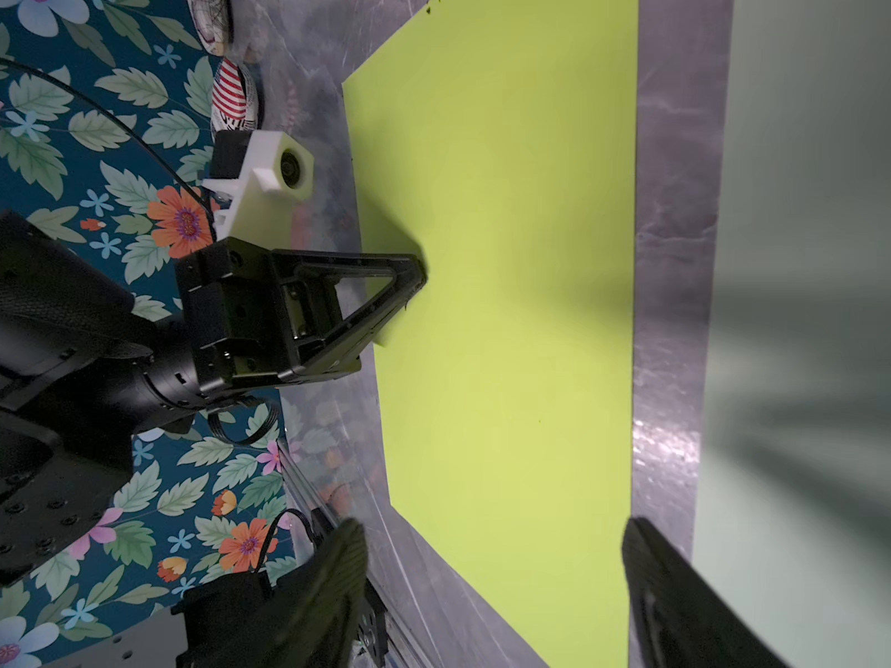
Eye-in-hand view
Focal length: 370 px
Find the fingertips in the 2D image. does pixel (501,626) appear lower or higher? lower
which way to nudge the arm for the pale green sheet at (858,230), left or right right
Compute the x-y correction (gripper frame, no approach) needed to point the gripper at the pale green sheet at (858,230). right by 7.9 cm, then up by 6.9 cm
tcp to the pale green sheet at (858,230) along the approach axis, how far approximately 1.8 cm
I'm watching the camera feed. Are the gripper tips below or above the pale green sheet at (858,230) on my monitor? below
